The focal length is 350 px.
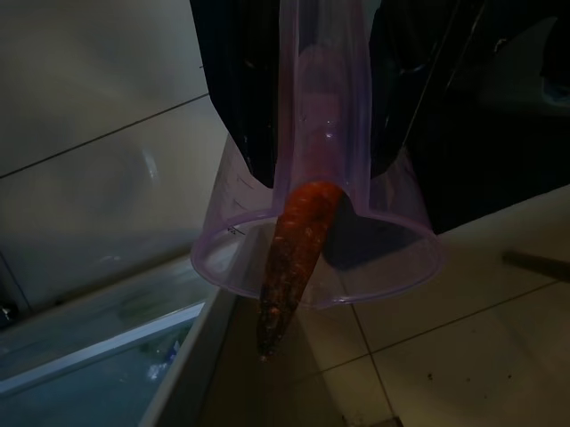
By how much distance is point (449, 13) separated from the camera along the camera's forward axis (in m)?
0.062

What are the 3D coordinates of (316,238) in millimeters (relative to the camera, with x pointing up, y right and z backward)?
(-5, 9, -103)

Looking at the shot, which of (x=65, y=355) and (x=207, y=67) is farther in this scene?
(x=65, y=355)

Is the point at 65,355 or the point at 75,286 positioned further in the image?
the point at 75,286

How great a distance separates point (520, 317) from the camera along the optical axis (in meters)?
0.769

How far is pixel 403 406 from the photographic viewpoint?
0.791m

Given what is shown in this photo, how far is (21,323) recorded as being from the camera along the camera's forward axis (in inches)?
27.70

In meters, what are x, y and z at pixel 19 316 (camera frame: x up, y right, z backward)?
(-0.199, -0.553, -0.736)

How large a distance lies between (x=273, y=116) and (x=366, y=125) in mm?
23

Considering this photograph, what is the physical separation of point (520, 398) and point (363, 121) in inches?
38.62

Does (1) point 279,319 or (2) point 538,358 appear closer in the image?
(1) point 279,319

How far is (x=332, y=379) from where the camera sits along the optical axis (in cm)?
77.3

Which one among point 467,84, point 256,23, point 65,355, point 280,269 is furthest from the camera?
point 467,84

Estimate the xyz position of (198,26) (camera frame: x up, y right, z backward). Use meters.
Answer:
(0.036, -0.016, -0.066)

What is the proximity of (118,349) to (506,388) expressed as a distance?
2.722 feet

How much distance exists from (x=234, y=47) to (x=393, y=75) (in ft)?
0.102

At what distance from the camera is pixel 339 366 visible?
76.9cm

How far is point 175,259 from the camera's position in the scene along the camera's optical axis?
0.706 m

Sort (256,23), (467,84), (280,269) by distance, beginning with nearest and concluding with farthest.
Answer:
(256,23)
(280,269)
(467,84)

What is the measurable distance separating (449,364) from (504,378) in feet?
0.446

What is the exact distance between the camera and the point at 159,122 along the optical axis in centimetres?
65.5

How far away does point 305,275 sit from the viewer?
0.109 meters
